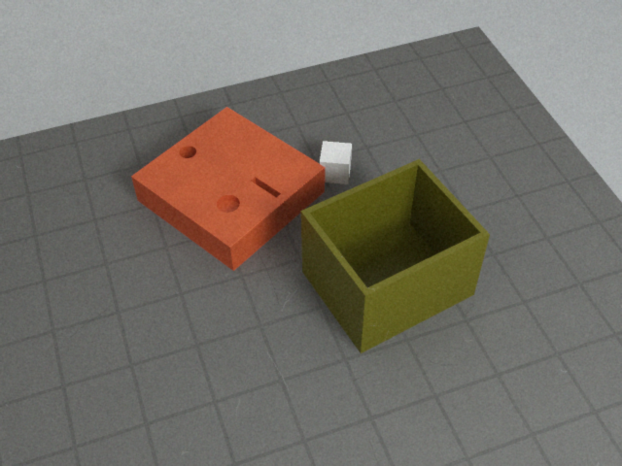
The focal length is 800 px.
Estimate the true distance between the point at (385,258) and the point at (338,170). 0.103 m
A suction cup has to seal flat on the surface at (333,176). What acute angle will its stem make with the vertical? 90 deg
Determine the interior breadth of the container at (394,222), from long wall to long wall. 0.085 m
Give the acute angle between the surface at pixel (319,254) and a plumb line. 0 deg
